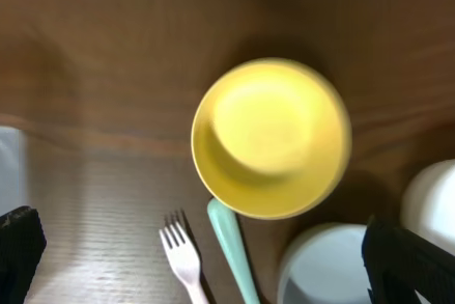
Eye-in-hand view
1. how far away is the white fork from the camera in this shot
11.5 in
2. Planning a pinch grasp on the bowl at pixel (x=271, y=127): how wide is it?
4.7 in
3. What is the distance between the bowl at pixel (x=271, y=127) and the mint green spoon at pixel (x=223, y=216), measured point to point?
3.5 in
